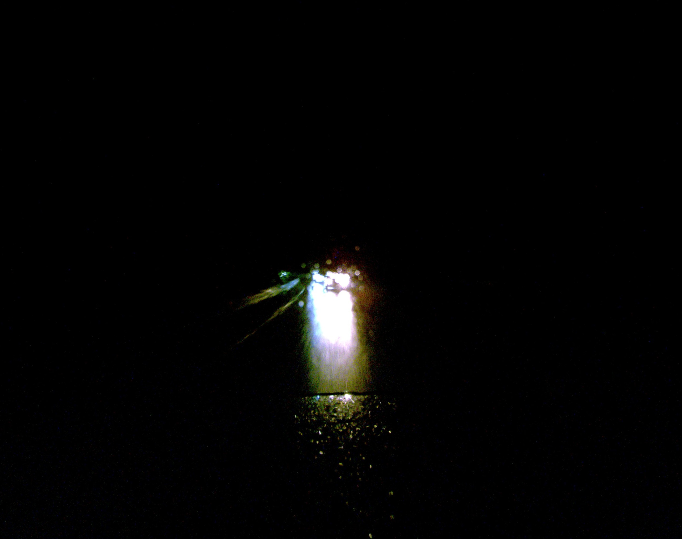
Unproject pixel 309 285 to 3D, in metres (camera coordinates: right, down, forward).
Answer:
(-3.68, 1.44, 26.93)

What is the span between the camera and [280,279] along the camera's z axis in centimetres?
2684

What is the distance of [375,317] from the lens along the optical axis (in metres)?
8.34

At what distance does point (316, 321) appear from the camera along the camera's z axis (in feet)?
25.9

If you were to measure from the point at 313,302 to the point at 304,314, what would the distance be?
3.06 metres

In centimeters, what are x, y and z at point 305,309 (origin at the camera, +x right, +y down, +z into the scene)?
(-158, 161, 1028)

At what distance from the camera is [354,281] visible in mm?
29666

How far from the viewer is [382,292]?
1618 centimetres

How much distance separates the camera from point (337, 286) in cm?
1906

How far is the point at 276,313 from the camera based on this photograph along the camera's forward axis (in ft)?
30.5

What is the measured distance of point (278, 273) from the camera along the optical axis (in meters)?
27.3

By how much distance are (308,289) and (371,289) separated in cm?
567

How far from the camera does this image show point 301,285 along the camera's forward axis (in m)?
25.9

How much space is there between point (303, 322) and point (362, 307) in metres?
3.41

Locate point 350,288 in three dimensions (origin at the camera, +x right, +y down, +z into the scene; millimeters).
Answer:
(717, 1371, 20876)

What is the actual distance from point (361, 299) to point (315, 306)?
322cm
